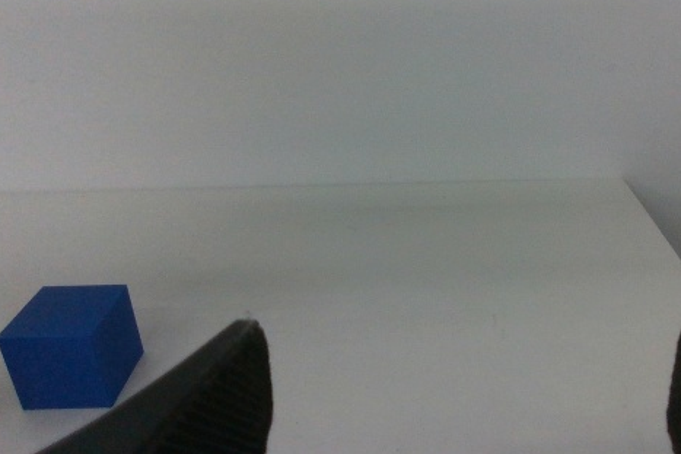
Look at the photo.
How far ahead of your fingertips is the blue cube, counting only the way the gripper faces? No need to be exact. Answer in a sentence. The blue cube lies ahead of the gripper tips, along the gripper axis, by 201 mm.
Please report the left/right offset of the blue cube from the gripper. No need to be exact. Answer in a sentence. The arm's lateral step to align the jaws with the blue cube is 200 mm left.
